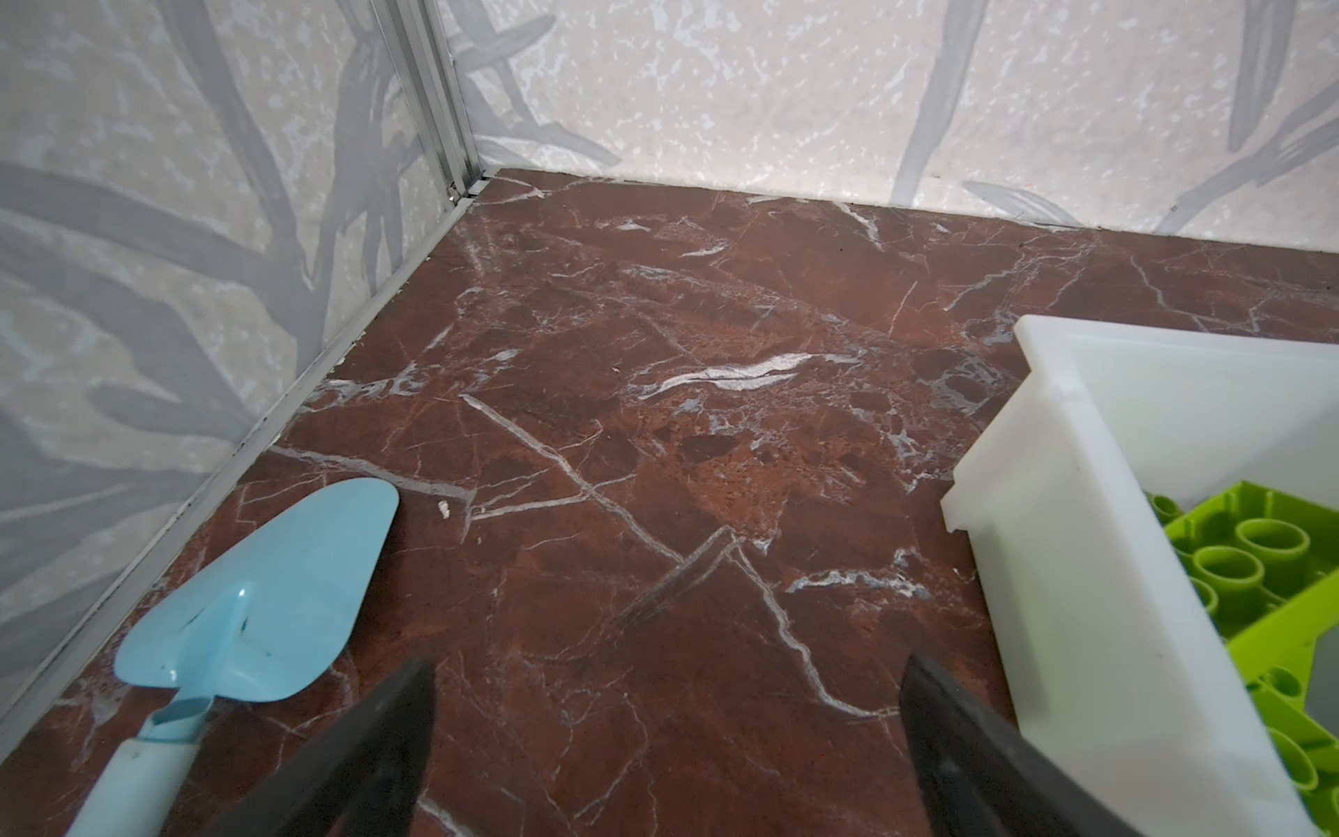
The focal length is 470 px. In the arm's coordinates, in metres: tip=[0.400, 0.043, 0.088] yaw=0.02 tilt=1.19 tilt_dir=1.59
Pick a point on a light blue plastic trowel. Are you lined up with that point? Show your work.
Light blue plastic trowel: pixel (267, 601)
Going straight down, the gripper lands at: (665, 755)
Error right in the picture ≈ -0.130 m
Error up in the picture ≈ 0.039 m
Picture right, in the arm's axes = (cos(yaw), sin(yaw)) = (cos(0.02), sin(0.02)) = (1.000, 0.020)
Picture up, in the arm's axes = (-sin(yaw), cos(yaw)) = (-0.020, 1.000)
Move = error right × picture right + error up × picture up = -0.130 × (1.000, 0.020) + 0.039 × (-0.020, 1.000) = (-0.131, 0.036) m
Target = tip + move = (0.400, 0.043) + (-0.131, 0.036) = (0.269, 0.079) m
Distance to move = √((-0.131)² + 0.036²) = 0.136 m
Lined up (within 0.02 m)? 0.136 ≥ 0.02, so no
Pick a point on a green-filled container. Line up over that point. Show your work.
Green-filled container: pixel (1086, 579)
Going straight down, the gripper lands at: (665, 755)
Error right in the picture ≈ 0.116 m
Error up in the picture ≈ 0.028 m
Picture right, in the arm's axes = (cos(yaw), sin(yaw)) = (cos(0.02), sin(0.02)) = (1.000, 0.020)
Picture up, in the arm's axes = (-sin(yaw), cos(yaw)) = (-0.020, 1.000)
Move = error right × picture right + error up × picture up = 0.116 × (1.000, 0.020) + 0.028 × (-0.020, 1.000) = (0.115, 0.030) m
Target = tip + move = (0.400, 0.043) + (0.115, 0.030) = (0.515, 0.073) m
Distance to move = √(0.115² + 0.030²) = 0.119 m
Lined up before moving (within 0.02 m)? 0.119 ≥ 0.02, so no
